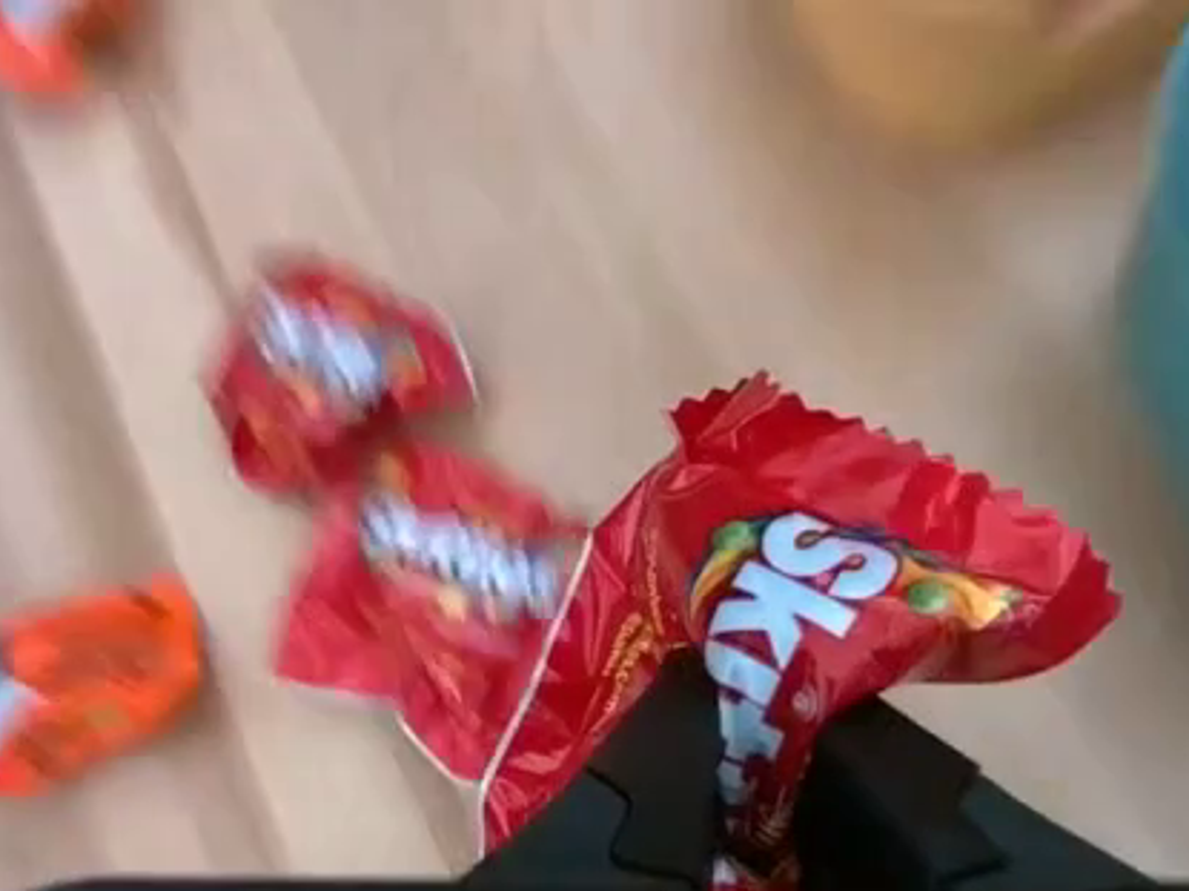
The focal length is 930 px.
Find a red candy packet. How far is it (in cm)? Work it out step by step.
Location: (442, 554)
Edges: (381, 701), (478, 465)
Apparent size = √((478 − 381)² + (701 − 465)²) = 255 px
Actual size ≈ 6.5 cm
Depth = focal length × actual size ÷ apparent size = 930 × 6.5 ÷ 255 = 23.7 cm
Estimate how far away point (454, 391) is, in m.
0.247
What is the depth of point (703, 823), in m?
0.066
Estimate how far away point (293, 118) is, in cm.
28.9
